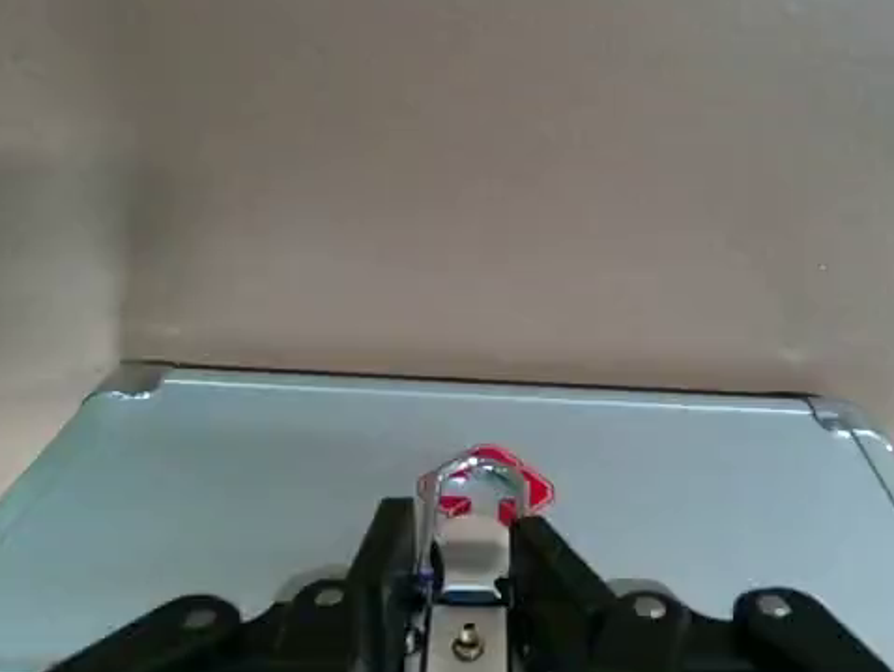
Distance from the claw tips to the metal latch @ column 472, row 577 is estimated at 8 millimetres.
